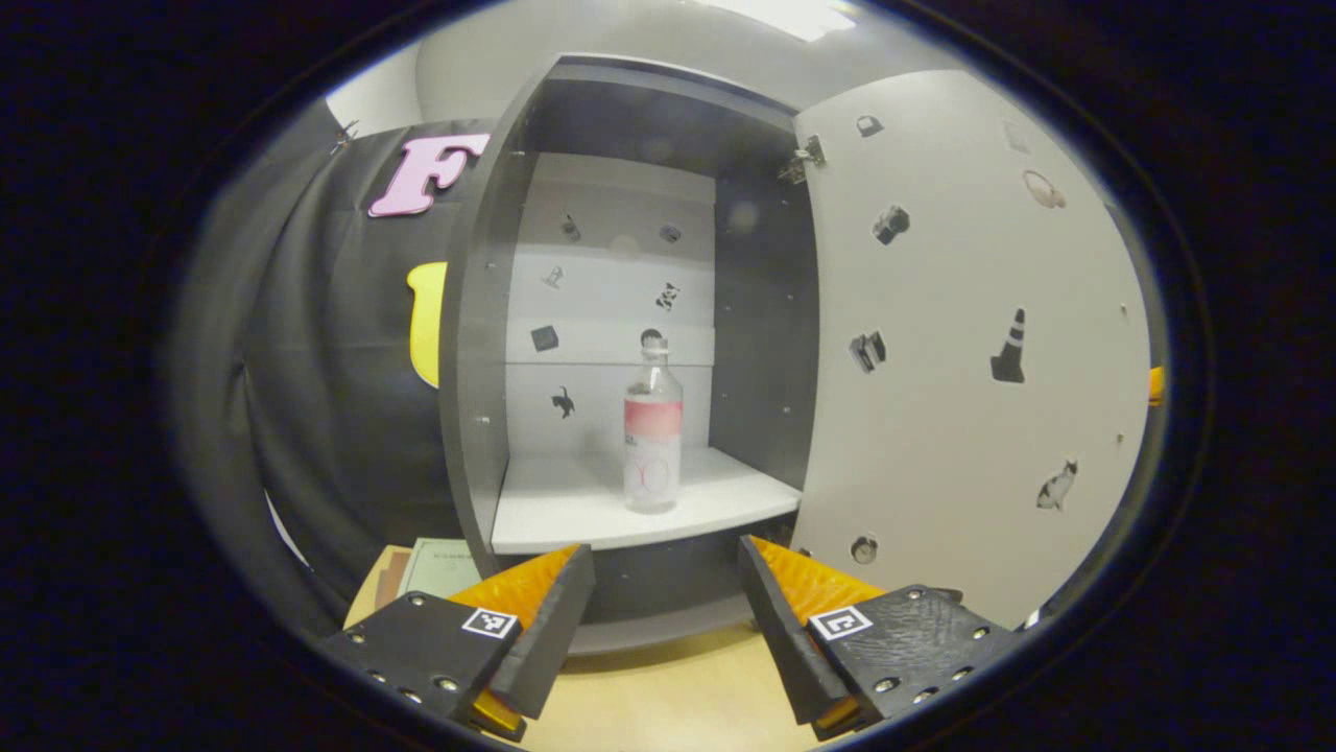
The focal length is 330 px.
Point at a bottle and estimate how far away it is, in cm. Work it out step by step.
Location: (651, 471)
Opposite edges: (624, 421), (682, 421)
Size in pixels = 682 - 624 = 58 px
True size ~ 5.7 cm
Distance from the camera = focal length * true size / size in pixels = 330 * 5.7 / 58 = 32.4 cm
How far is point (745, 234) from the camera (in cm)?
47.5
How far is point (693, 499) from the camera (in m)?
0.360
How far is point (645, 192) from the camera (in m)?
0.522
